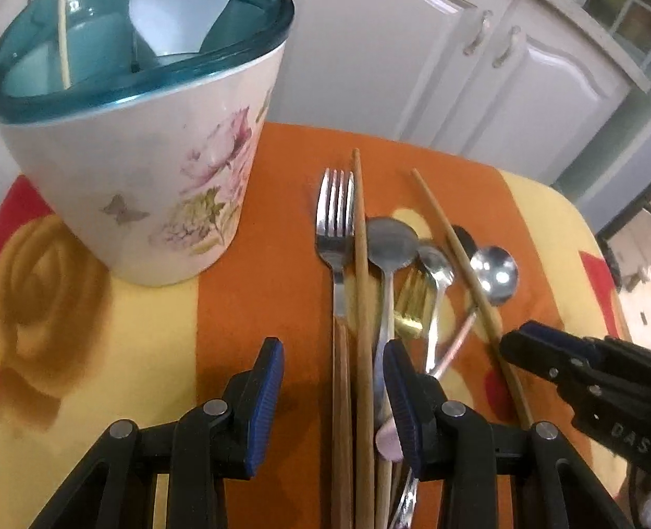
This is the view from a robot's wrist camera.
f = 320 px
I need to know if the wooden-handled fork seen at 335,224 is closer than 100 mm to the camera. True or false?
False.
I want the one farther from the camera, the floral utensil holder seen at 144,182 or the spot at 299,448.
The spot at 299,448.
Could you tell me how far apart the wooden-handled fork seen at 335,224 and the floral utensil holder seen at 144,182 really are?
Roughly 122 mm.
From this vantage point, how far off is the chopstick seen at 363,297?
Roughly 166 mm.
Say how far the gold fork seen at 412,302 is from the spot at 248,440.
Roughly 130 mm.
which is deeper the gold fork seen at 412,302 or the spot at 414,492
The gold fork seen at 412,302.
